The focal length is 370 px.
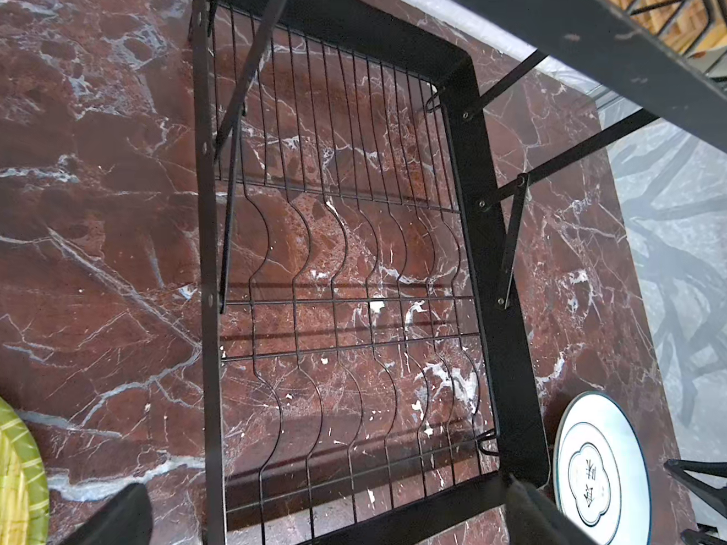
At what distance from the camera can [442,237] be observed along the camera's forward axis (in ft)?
1.431

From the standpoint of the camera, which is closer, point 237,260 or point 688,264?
point 237,260

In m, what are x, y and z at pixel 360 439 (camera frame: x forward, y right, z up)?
(0.314, -0.003, -0.136)

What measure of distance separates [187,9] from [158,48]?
0.165ft

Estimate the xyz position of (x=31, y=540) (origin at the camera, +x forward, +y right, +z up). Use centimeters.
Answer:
(17.2, -17.6, -13.3)

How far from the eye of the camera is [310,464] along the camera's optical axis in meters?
0.283

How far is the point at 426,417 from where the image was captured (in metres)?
0.360

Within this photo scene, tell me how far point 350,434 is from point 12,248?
271 millimetres

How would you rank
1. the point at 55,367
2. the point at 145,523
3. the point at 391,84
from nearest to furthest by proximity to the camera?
the point at 145,523 → the point at 55,367 → the point at 391,84

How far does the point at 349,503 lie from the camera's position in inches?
11.56

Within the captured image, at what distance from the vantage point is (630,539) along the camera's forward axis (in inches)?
18.84

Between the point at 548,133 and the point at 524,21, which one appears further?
the point at 548,133

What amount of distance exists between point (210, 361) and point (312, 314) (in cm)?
11.6

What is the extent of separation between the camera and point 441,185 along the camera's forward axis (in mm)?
458

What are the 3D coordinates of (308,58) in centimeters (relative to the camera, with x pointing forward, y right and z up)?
(38.3, -5.8, 20.3)

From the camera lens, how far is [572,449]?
1.548ft

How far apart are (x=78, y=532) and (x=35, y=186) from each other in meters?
0.245

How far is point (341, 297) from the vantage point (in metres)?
0.338

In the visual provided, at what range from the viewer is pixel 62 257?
0.737 ft

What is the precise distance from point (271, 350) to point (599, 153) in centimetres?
70.5

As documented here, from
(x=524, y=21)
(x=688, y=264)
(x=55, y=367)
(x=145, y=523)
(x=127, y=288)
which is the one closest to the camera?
(x=145, y=523)

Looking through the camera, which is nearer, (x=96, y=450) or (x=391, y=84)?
(x=96, y=450)

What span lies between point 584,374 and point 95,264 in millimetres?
582
